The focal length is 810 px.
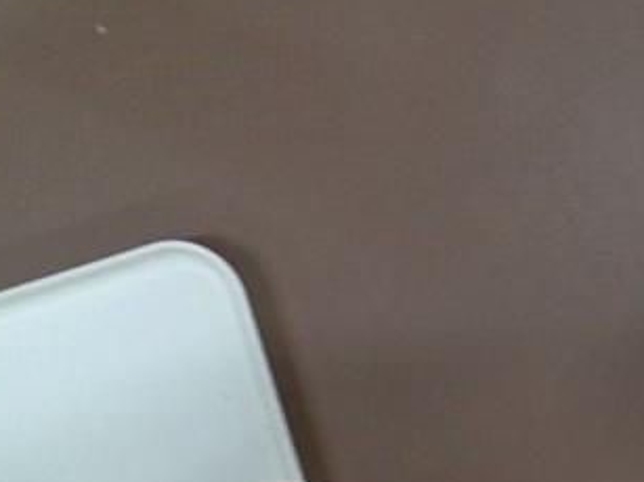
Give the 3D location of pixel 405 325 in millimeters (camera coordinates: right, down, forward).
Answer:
(38, 38, 363)

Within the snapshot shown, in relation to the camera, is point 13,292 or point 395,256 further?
point 13,292

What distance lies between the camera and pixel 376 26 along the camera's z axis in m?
0.372

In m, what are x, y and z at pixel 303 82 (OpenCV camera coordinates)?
(-0.007, -0.069, 0.378)

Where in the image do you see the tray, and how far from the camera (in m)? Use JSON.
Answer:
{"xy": [26, 407], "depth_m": 0.399}

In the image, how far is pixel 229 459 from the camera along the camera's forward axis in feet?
1.235

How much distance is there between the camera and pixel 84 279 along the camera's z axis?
39.2 cm

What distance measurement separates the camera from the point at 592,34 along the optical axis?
1.152ft

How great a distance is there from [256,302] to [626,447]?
0.179 m

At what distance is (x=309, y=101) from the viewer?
0.377m

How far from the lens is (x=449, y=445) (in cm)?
35.6

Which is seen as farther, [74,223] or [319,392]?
[74,223]

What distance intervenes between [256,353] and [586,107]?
0.181 metres

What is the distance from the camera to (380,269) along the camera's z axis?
14.44 inches

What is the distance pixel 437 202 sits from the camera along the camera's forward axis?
0.362 m

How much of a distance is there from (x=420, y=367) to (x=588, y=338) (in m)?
0.076

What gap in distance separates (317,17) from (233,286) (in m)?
0.124
